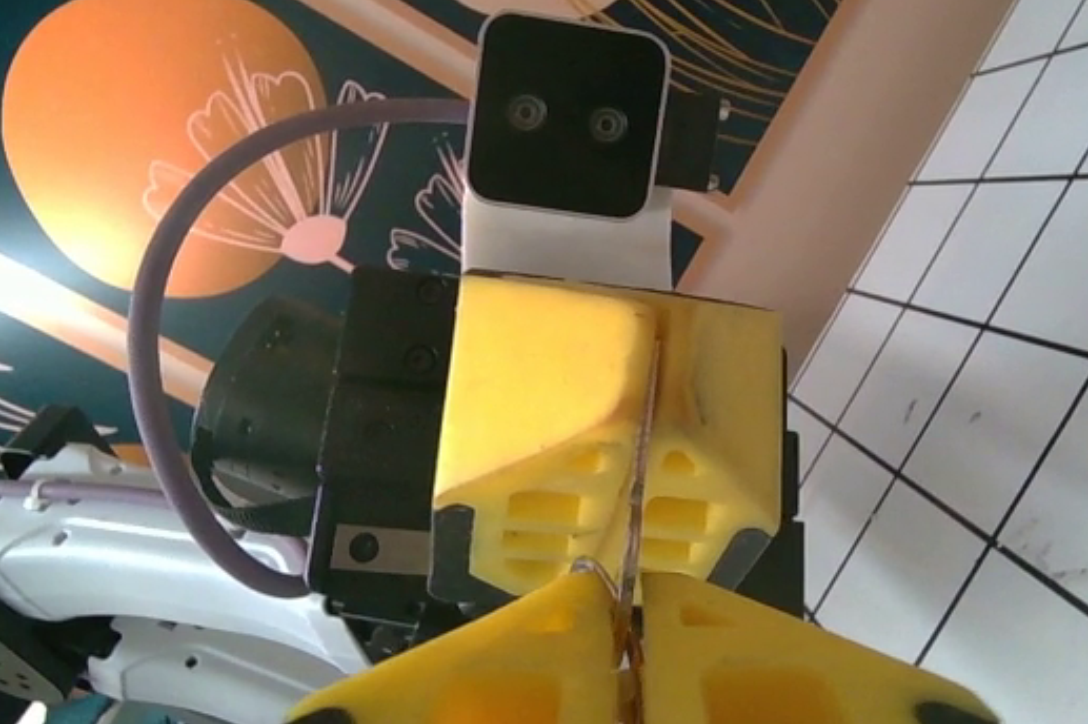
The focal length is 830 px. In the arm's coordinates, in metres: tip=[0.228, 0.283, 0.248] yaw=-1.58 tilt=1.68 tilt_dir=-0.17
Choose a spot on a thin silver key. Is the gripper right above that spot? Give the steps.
Thin silver key: at (638, 472)
Spot straight below the gripper: below the image
Error right in the image ~ 0.010 m
Error up in the image ~ 0.013 m
Image right, in the arm's axes = (cos(yaw), sin(yaw)) = (cos(-1.58), sin(-1.58)) = (-0.009, -1.000)
Image up, in the arm's axes = (-sin(yaw), cos(yaw)) = (1.000, -0.009)
Move = error right * image right + error up * image up = 0.010 * (-0.009, -1.000) + 0.013 * (1.000, -0.009) = (0.013, -0.010) m
New position = tip + move = (0.228, 0.283) + (0.013, -0.010) = (0.241, 0.273) m
Length of the move = sqrt(0.013**2 + (-0.010)**2) = 0.016 m
Lined up (within 0.02 m)? 0.016 < 0.02, so yes
